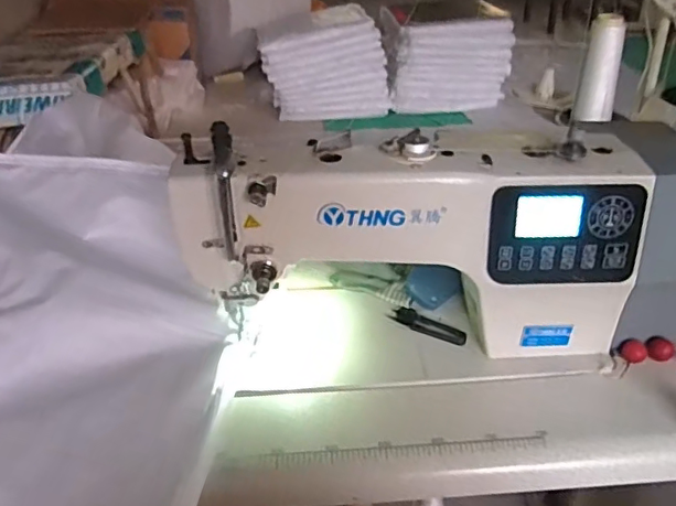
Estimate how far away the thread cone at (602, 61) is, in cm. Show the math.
Edge pixels: (608, 13), (590, 122)
Real size ≈ 17.5 cm
Size in pixels = √((608 − 590)² + (122 − 13)²) = 110 px
Focal length ≈ 620 px
Depth = focal length × real size / size in pixels = 620 × 17.5 / 110 = 98.6 cm
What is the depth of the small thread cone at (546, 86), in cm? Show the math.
Edge pixels: (551, 66), (542, 101)
Real size ≈ 6.6 cm
Size in pixels = √((551 − 542)² + (101 − 66)²) = 36 px
Depth = focal length × real size / size in pixels = 620 × 6.6 / 36 = 113.7 cm
